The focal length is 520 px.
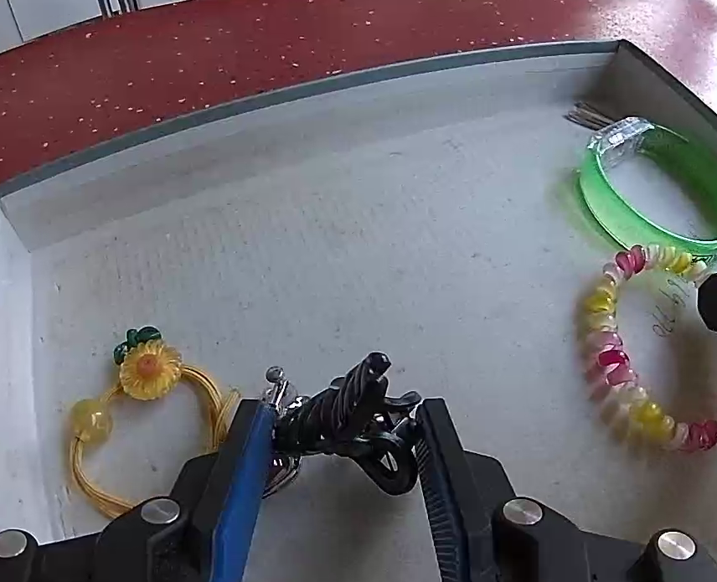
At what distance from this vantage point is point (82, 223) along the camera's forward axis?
0.574 feet

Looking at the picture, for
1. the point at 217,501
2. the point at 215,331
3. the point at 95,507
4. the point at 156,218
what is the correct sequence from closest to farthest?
the point at 217,501 → the point at 95,507 → the point at 215,331 → the point at 156,218

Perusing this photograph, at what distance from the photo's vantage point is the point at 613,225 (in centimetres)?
17.5

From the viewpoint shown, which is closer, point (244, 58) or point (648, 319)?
point (648, 319)

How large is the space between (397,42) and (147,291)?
198mm

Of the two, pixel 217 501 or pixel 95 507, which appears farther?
pixel 95 507

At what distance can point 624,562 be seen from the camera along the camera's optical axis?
0.219 feet

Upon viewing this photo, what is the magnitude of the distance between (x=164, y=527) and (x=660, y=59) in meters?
0.36

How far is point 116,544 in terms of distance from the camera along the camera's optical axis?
2.59 inches

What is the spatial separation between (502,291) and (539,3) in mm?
265

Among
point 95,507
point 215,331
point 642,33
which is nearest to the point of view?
point 95,507

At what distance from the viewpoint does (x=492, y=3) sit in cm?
30.6

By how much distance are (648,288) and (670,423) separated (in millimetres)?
55

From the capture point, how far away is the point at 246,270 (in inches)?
6.68

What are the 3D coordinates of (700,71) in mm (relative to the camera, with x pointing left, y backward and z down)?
(-236, -274, -148)

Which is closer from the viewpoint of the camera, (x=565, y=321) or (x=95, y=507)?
(x=95, y=507)

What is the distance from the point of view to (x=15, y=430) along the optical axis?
12.5 centimetres

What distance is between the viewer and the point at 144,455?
0.13 meters

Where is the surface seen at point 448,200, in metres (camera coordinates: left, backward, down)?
(-0.033, -0.188, -0.033)

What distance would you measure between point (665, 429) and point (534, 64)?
0.533 feet

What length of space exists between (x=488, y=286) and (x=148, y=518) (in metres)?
0.13

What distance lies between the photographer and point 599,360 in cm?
14.4

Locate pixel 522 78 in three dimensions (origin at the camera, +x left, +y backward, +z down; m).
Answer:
(-0.074, -0.210, -0.095)
